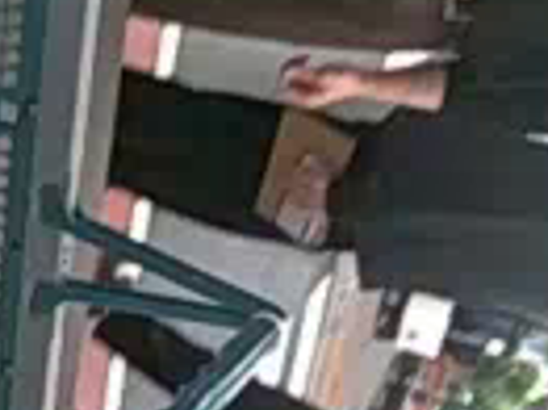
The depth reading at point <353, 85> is 52.6 inches.
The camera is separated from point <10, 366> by 17.8 inches.
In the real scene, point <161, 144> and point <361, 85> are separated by 26.0 inches, point to point.
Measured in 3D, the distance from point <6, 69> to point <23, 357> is 5.4 inches.
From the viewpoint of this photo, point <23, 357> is 17.6 inches away.
